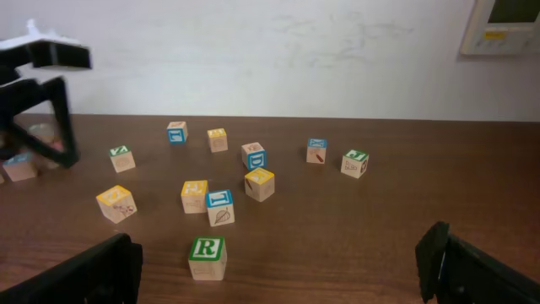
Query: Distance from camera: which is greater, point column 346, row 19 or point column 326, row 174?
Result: Point column 346, row 19.
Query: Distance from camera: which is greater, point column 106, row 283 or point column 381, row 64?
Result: Point column 381, row 64.
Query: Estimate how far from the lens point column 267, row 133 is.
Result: 556 mm.
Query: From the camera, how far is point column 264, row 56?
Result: 560 mm.
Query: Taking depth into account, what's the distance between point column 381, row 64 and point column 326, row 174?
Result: 284 mm.
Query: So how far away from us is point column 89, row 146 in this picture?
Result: 516 mm.
